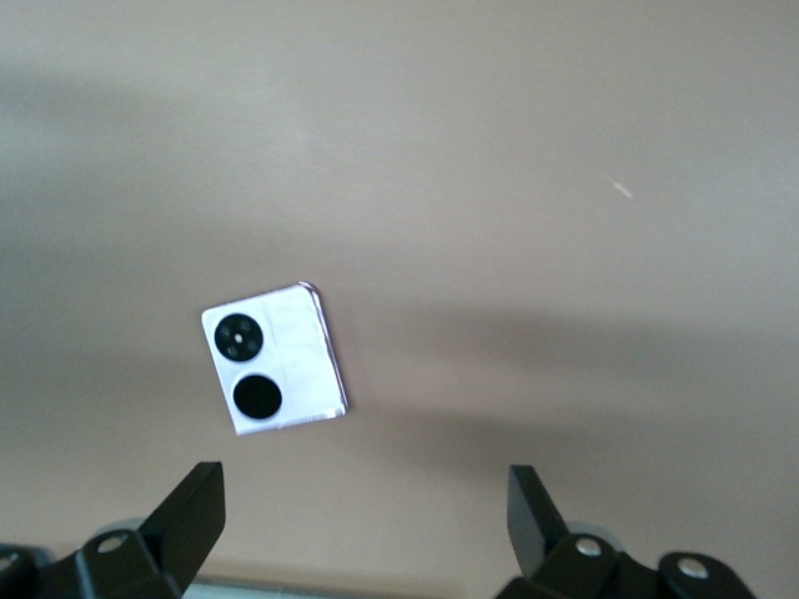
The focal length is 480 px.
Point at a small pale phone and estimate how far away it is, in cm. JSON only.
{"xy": [270, 346], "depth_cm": 30.3}
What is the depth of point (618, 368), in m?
0.304
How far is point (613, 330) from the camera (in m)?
0.300
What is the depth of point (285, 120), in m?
0.297
